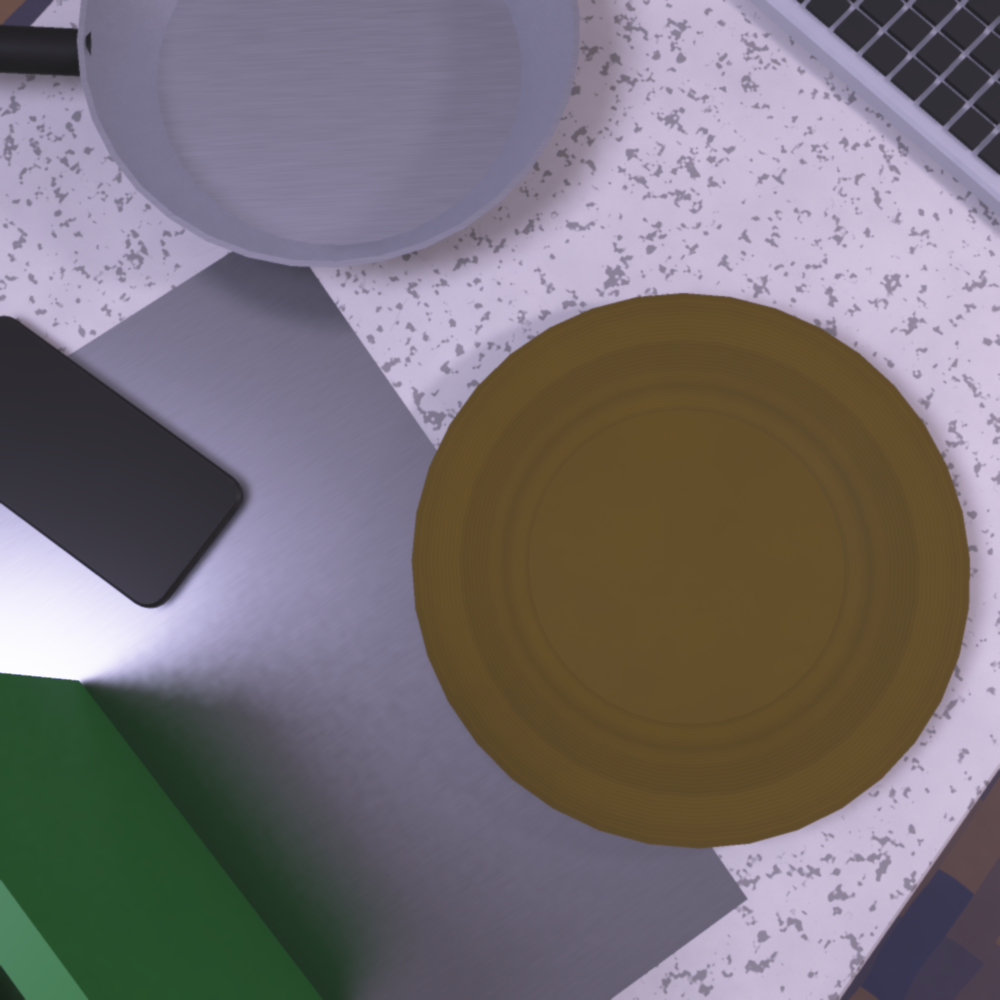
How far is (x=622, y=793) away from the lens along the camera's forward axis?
56.9 centimetres

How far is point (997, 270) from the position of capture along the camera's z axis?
0.628 metres

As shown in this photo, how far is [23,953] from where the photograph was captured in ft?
1.183

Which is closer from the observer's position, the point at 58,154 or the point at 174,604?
the point at 174,604

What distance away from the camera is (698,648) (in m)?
0.591

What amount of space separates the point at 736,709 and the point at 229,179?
35.9 centimetres

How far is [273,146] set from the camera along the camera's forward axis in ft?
2.081

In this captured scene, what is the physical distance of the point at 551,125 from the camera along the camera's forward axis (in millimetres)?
592

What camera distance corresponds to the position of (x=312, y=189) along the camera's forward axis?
2.068 feet

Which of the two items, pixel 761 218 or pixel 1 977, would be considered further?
pixel 761 218

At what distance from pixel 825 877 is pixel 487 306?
314 millimetres

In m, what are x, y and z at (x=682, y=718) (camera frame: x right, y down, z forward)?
(0.085, 0.102, 0.585)

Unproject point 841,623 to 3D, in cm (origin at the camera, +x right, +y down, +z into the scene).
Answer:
(16.1, 5.8, 59.2)

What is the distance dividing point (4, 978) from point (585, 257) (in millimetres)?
433

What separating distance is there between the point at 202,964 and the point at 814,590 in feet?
1.041

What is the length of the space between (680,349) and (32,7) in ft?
4.332

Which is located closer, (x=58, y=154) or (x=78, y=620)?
(x=78, y=620)

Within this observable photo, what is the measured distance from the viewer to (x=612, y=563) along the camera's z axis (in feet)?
1.961

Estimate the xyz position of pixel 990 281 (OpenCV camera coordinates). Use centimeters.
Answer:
(24.4, -10.9, 62.7)

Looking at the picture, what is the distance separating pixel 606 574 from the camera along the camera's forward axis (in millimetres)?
597

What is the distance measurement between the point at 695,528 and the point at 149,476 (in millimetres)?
262
